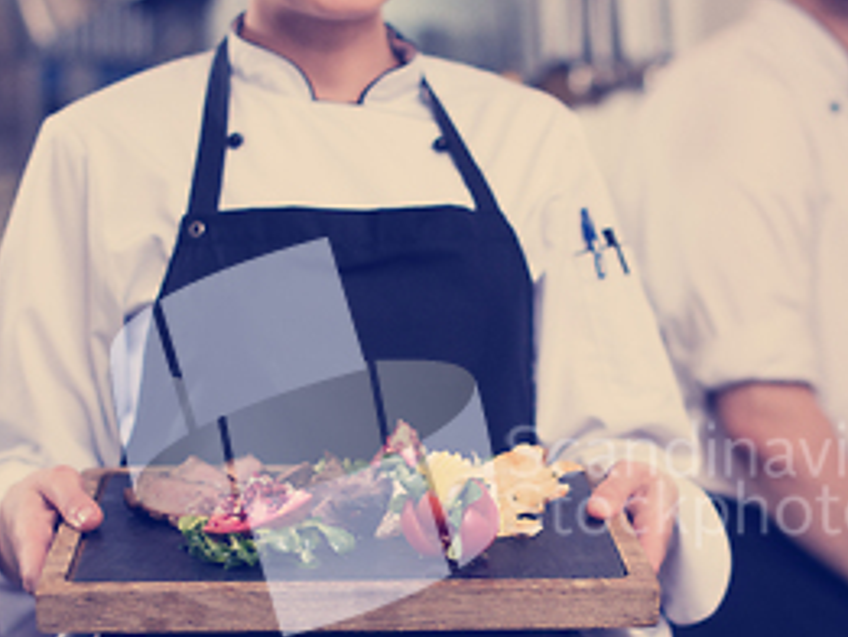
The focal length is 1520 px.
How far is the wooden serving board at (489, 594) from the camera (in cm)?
97.3
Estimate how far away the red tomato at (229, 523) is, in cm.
103.0
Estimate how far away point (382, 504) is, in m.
1.070
